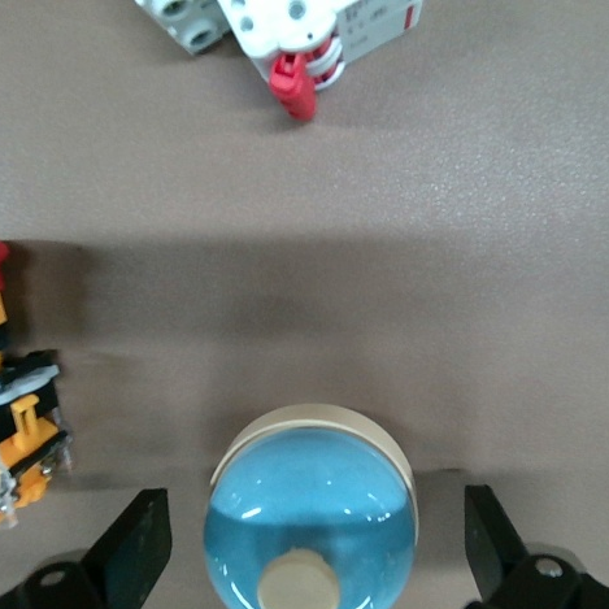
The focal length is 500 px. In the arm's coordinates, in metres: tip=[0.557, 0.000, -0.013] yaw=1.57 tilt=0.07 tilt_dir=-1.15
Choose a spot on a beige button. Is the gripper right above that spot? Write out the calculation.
Beige button: pixel (299, 591)
Where the gripper would land: (316, 496)
Error right in the picture ≈ 0.002 m
Error up in the picture ≈ 0.003 m
Picture right, in the arm's axes = (cos(yaw), sin(yaw)) = (cos(1.57), sin(1.57)) = (0.001, 1.000)
Picture up, in the arm's axes = (-sin(yaw), cos(yaw)) = (-1.000, 0.001)
Move = error right · picture right + error up · picture up = 0.002 · (0.001, 1.000) + 0.003 · (-1.000, 0.001) = (-0.003, 0.002) m
Goal = tip + move = (0.557, 0.000) + (-0.003, 0.002) = (0.554, 0.002) m
Distance to move = √((-0.003)² + 0.002²) = 0.004 m
Lined up (within 0.02 m)? 0.004 < 0.02, so yes
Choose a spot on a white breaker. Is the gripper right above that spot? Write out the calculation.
White breaker: pixel (334, 33)
Where the gripper would land: (316, 496)
Error right in the picture ≈ 0.012 m
Error up in the picture ≈ 0.128 m
Picture right, in the arm's axes = (cos(yaw), sin(yaw)) = (cos(1.57), sin(1.57)) = (0.001, 1.000)
Picture up, in the arm's axes = (-sin(yaw), cos(yaw)) = (-1.000, 0.001)
Move = error right · picture right + error up · picture up = 0.012 · (0.001, 1.000) + 0.128 · (-1.000, 0.001) = (-0.128, 0.012) m
Goal = tip + move = (0.557, 0.000) + (-0.128, 0.012) = (0.429, 0.012) m
Distance to move = √((-0.128)² + 0.012²) = 0.129 m
Lined up (within 0.02 m)? 0.129 ≥ 0.02, so no
